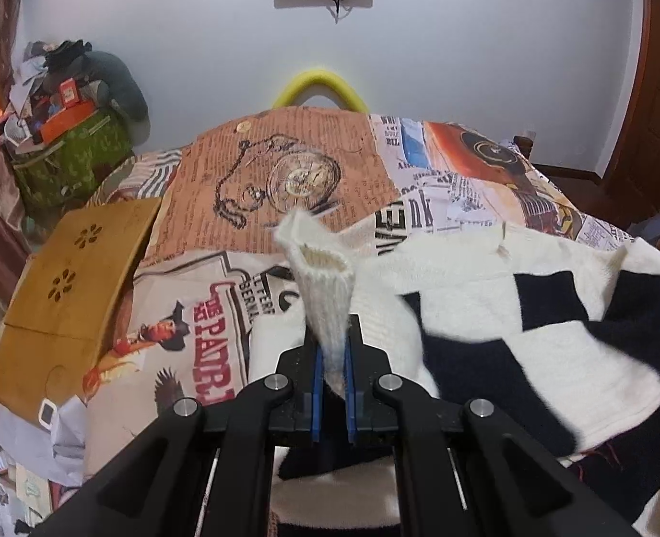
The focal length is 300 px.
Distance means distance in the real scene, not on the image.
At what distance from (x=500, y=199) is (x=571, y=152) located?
190.0 centimetres

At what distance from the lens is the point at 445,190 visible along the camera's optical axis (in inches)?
15.08

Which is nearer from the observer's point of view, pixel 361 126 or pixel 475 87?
pixel 361 126

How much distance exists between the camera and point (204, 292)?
35.0 cm

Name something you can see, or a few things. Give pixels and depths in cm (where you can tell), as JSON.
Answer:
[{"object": "cluttered green bag", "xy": [69, 157]}, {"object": "printed newspaper-and-pocket-watch cover", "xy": [285, 172], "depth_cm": 49.3}, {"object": "wooden lap tray", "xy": [69, 287]}]

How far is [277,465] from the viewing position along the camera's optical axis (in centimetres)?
16.6

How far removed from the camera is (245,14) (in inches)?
33.44

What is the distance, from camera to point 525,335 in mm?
209

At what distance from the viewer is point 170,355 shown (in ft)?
0.857

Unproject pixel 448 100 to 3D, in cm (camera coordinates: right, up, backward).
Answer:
(58.7, 82.2, -120.4)

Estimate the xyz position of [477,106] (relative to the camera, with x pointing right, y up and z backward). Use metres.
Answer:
(0.766, 0.828, -1.219)

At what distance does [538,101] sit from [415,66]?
80.4cm

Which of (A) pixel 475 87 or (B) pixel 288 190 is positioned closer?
(B) pixel 288 190

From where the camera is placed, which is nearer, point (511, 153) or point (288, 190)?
point (288, 190)

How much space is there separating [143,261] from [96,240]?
210 millimetres

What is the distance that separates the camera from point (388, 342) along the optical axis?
14.7 cm

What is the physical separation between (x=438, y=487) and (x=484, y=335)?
204mm

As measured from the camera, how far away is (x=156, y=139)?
122.4cm
